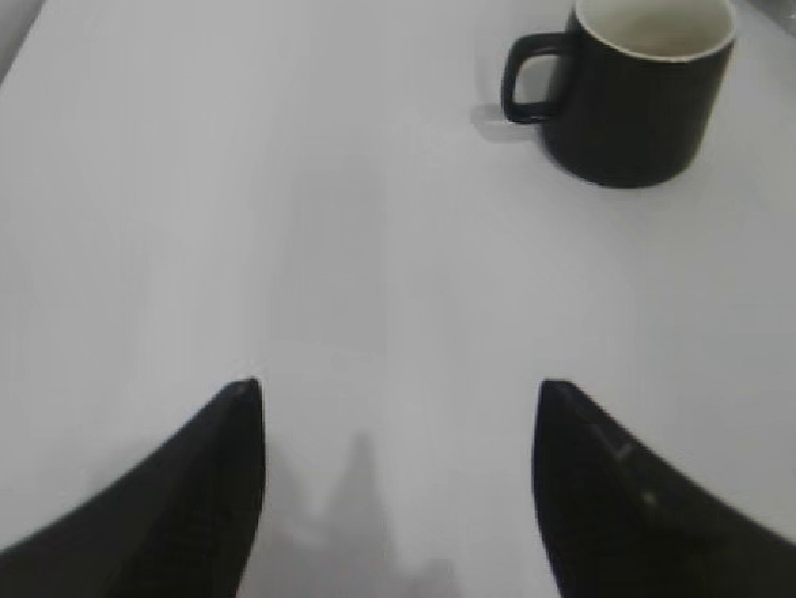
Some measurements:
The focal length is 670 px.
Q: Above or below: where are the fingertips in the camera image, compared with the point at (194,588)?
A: above
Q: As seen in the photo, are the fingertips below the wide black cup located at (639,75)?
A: yes
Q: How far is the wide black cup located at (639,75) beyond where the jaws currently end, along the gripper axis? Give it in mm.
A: 234
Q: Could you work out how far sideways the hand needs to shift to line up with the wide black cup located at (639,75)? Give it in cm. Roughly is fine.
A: right 12
